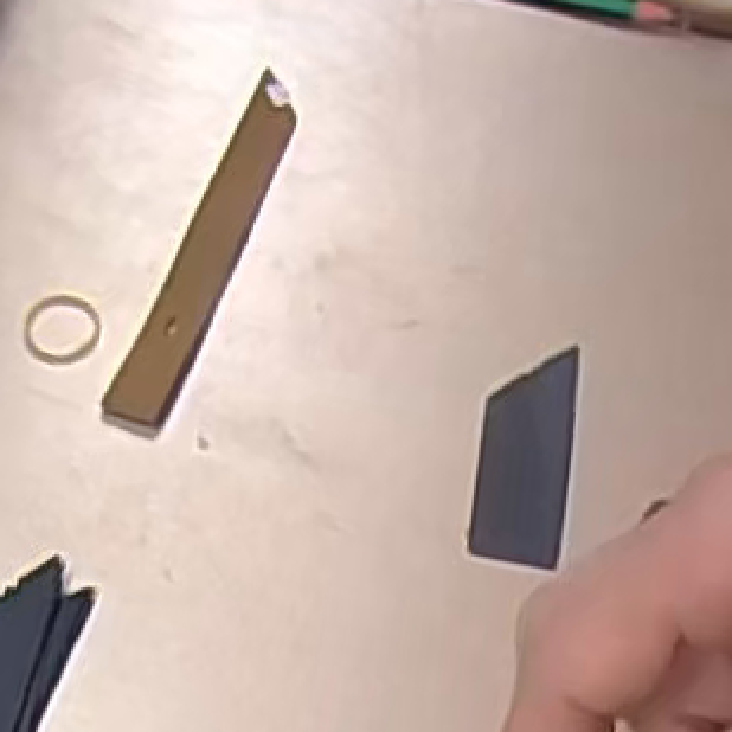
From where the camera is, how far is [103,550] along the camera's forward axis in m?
0.385

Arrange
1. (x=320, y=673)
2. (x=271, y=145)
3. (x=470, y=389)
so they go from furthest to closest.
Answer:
(x=271, y=145)
(x=470, y=389)
(x=320, y=673)

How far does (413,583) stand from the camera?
15.26 inches

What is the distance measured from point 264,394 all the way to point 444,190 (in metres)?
0.089

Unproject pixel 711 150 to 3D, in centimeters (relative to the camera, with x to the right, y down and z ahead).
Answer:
(10.3, -6.5, 47.6)

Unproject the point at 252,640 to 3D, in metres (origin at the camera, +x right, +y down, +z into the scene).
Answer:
(-0.027, 0.065, 0.376)

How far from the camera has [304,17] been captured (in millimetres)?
489

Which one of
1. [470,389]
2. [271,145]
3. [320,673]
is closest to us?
[320,673]

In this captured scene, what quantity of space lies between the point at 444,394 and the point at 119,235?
4.06 inches

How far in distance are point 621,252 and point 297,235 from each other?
0.092 meters

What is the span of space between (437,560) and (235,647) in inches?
2.16

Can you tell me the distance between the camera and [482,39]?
49.1 centimetres

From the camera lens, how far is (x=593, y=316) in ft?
1.427

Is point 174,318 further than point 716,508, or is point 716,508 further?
point 174,318

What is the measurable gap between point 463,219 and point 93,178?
4.27 inches

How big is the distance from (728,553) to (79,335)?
215mm

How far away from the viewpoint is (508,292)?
43.7cm

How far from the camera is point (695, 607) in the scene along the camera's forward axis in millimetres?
258

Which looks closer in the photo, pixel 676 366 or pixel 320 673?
pixel 320 673

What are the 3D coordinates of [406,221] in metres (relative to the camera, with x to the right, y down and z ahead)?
(0.011, -0.042, 0.449)

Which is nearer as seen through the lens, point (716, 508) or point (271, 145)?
point (716, 508)

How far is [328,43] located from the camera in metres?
0.485

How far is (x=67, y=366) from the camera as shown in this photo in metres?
0.414
